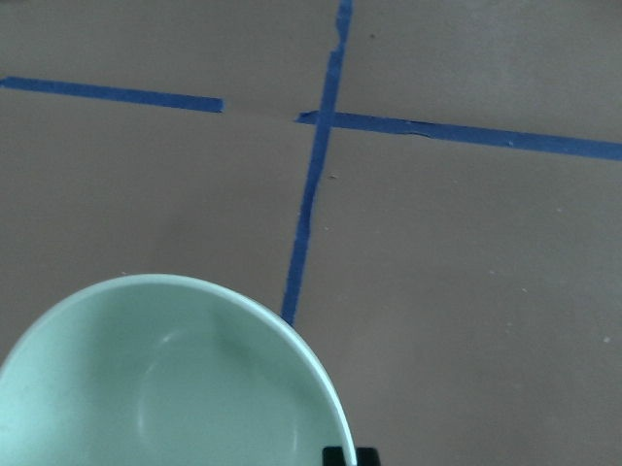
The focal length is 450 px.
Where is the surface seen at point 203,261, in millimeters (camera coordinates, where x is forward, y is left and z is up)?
(299, 72, -20)

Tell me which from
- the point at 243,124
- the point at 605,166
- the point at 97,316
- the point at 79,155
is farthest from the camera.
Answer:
the point at 79,155

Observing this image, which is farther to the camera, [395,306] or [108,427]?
[395,306]

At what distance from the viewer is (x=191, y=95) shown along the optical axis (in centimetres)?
31.4

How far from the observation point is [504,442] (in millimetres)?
249

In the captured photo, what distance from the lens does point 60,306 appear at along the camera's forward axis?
17.0 cm

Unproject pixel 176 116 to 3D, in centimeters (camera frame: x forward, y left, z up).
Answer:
(31.6, 9.5, 8.1)

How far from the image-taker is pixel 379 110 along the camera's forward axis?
28.6 cm

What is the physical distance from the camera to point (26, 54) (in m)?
0.349

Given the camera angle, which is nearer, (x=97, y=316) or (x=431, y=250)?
(x=97, y=316)

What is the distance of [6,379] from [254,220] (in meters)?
0.162

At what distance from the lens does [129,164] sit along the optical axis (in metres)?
0.319

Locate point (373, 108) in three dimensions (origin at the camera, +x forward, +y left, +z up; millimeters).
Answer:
(287, -39, 79)

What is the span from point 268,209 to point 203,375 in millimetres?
126

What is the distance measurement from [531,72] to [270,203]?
178mm

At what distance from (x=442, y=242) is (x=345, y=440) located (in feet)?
0.462

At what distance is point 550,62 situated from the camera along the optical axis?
0.877 feet

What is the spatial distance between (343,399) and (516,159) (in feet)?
0.577

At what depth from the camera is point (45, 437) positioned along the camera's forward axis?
0.566ft

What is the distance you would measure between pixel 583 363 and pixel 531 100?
153 mm

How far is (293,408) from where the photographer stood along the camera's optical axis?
0.191 meters

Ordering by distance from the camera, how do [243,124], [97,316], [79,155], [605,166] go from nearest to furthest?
[97,316] → [605,166] → [243,124] → [79,155]

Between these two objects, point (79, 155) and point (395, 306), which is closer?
point (395, 306)
